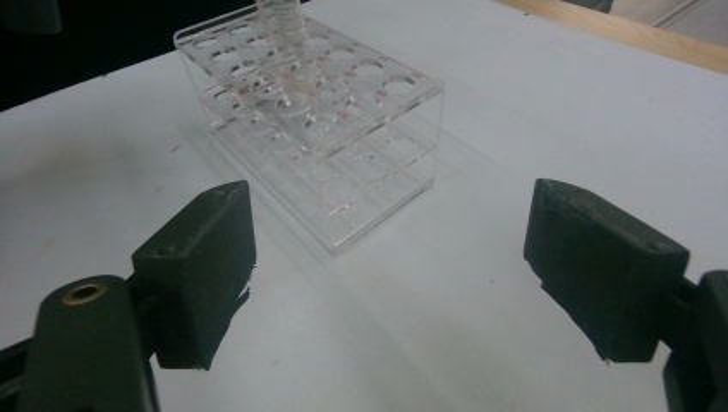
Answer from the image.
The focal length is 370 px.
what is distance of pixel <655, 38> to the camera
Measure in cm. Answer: The distance between the lens and pixel <655, 38> is 37.9 cm.
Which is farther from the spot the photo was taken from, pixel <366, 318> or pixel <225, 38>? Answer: Comparing pixel <366, 318> with pixel <225, 38>, the object at greater depth is pixel <225, 38>.
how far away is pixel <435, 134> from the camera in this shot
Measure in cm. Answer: Along the camera's viewing axis, pixel <435, 134> is 26.8 cm out.
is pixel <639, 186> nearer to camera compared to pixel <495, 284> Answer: No.
